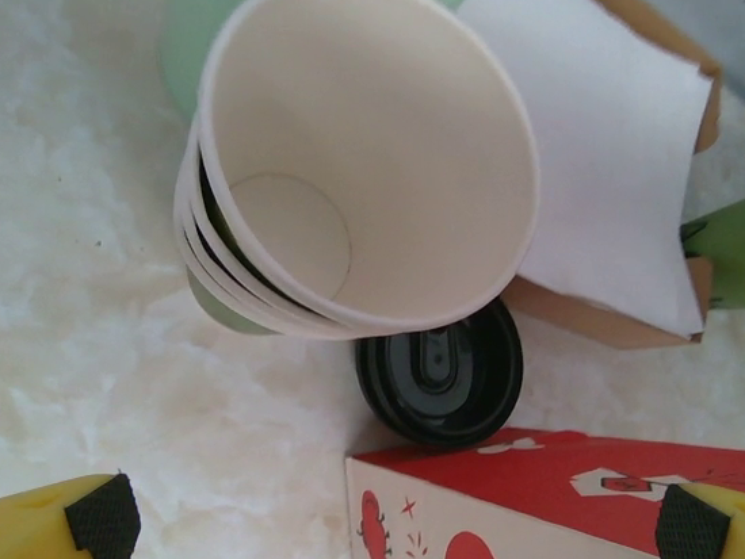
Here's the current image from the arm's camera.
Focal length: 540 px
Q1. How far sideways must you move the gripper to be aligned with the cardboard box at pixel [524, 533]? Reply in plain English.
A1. Roughly 1.5 inches to the right for the cardboard box at pixel [524, 533].

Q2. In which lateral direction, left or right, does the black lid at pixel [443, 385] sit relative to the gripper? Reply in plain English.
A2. Confirmed: right.

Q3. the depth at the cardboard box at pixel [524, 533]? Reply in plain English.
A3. That's 6.2 inches.

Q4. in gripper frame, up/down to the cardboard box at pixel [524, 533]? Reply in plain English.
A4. Around 2.2 inches down, I think.

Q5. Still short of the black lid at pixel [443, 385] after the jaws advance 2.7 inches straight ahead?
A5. Yes

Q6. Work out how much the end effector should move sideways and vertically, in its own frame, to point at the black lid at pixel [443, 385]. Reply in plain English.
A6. The alignment correction needed for the black lid at pixel [443, 385] in gripper coordinates is 1.0 inches to the right and 3.4 inches down.

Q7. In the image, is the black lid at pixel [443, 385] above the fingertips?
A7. Yes.

